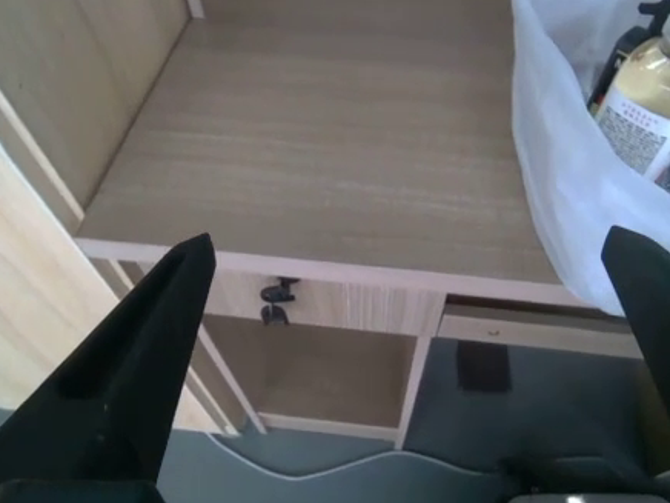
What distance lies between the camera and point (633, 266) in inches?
4.48

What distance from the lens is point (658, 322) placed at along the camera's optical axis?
10.4 cm

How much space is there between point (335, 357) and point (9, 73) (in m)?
0.741

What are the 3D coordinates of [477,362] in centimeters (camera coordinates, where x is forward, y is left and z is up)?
(110.3, -31.6, -24.8)

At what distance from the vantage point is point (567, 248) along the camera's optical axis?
1.194 feet

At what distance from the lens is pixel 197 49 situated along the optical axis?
0.577 meters

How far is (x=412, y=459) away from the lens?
988 millimetres

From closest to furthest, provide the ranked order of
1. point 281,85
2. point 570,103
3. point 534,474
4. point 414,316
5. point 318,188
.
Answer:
point 570,103 < point 318,188 < point 414,316 < point 281,85 < point 534,474

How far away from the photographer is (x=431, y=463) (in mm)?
982

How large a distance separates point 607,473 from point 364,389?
1.688ft

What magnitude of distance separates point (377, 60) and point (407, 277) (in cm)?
27.8

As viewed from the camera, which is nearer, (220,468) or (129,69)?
(129,69)

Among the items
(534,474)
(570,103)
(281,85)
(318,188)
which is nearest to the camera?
(570,103)

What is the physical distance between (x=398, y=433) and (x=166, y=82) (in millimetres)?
684

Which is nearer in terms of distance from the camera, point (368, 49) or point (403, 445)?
point (368, 49)

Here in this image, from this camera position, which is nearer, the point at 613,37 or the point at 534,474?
the point at 613,37

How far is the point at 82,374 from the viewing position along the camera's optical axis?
0.292 feet

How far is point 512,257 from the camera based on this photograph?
406 mm

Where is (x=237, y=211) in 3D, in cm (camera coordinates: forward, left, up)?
(44.1, 8.4, 3.4)

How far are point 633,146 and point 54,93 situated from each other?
17.09 inches

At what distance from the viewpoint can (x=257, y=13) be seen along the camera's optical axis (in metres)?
0.618

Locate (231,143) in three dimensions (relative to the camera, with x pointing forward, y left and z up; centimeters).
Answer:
(48.9, 9.9, 10.2)

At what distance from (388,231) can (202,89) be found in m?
0.262
